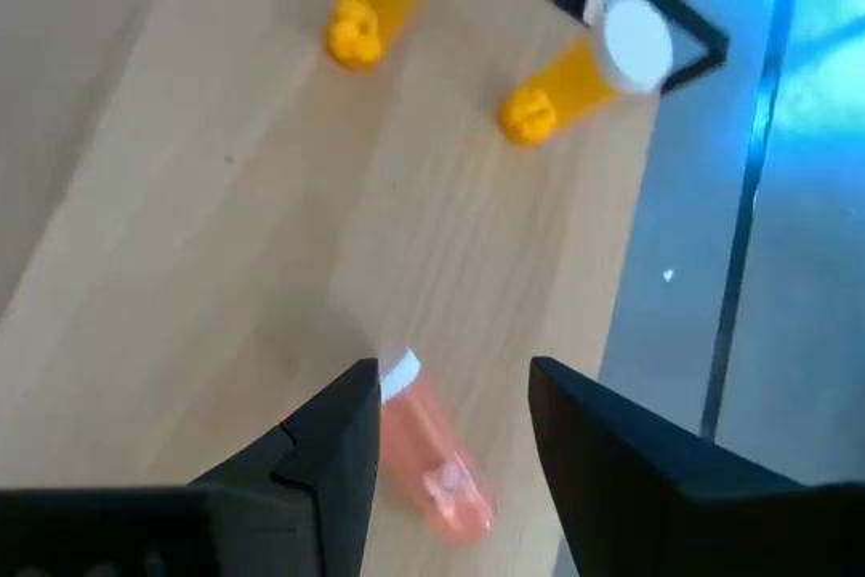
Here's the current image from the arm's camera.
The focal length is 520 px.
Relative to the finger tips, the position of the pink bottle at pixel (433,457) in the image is lower.
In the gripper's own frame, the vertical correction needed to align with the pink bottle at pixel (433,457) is 0.05 metres down.
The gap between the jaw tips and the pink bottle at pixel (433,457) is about 0.07 metres.
